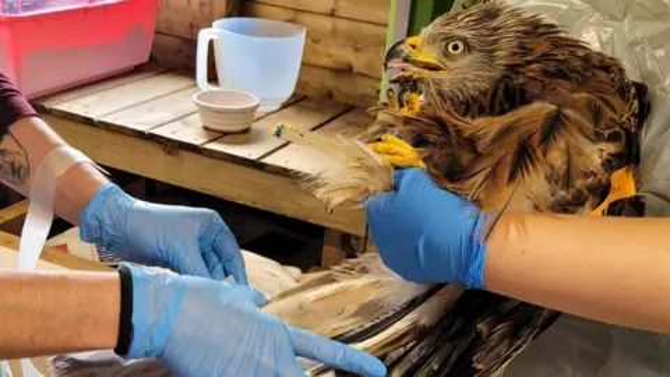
### Tell me how far it is between the blue nitrile glove located at (162, 235) and the wooden slat located at (207, 176). [cm] Just the number.
50.4

### The wooden slat located at (207, 176) — depth, in cm? Just the number.
165.8

### Can you tell how far the small white bowl located at (226, 109) is from the camera, in cm? Just the number.
165.3

